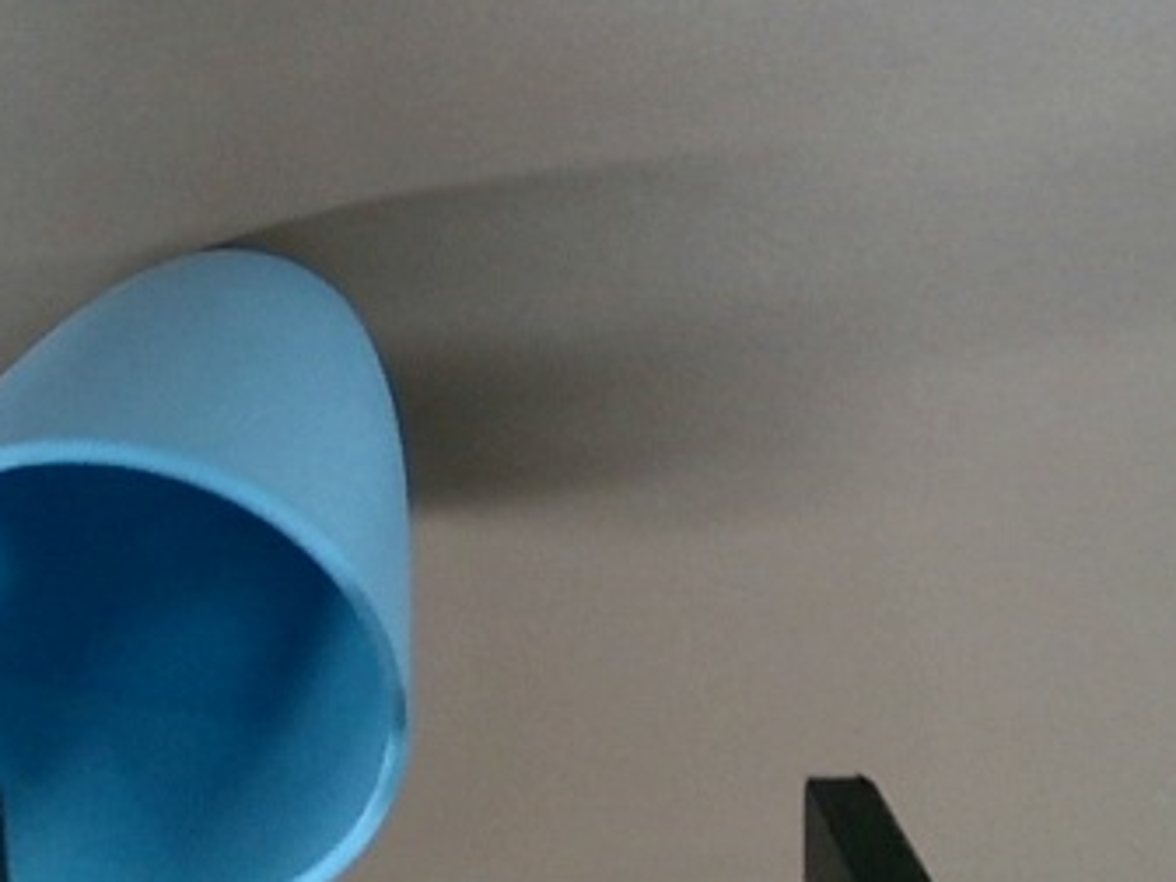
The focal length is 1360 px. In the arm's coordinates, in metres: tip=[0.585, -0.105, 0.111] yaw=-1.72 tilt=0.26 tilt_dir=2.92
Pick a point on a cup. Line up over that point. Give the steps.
Cup: pixel (166, 680)
Spot straight below the gripper: (416, 724)
Offset right in the image ~ -0.047 m
Offset up in the image ~ -0.029 m (as if seen from straight overhead; perspective puts the point's pixel above the landing spot)
Image right, in the arm's axes = (cos(yaw), sin(yaw)) = (cos(-1.72), sin(-1.72)) = (-0.149, -0.989)
Image up, in the arm's axes = (-sin(yaw), cos(yaw)) = (0.989, -0.149)
Move = offset right * image right + offset up * image up = -0.047 * (-0.149, -0.989) + (-0.029) * (0.989, -0.149) = (-0.022, 0.051) m
Goal = tip + move = (0.585, -0.105) + (-0.022, 0.051) = (0.563, -0.054) m
Distance to move = sqrt((-0.022)**2 + 0.051**2) = 0.056 m
Lined up to begin with (within 0.02 m)? 0.056 >= 0.02, so no
